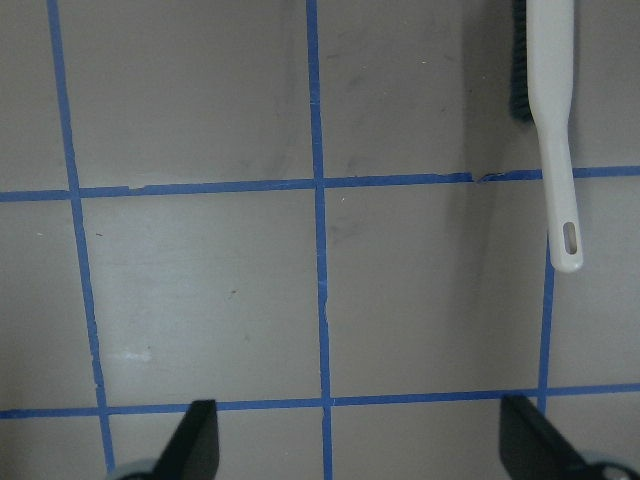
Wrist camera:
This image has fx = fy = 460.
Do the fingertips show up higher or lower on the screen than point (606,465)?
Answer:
higher
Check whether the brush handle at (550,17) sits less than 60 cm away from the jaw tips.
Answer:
yes
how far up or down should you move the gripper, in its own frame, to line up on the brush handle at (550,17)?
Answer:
22.5 cm up
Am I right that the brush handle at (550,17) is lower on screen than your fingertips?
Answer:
no
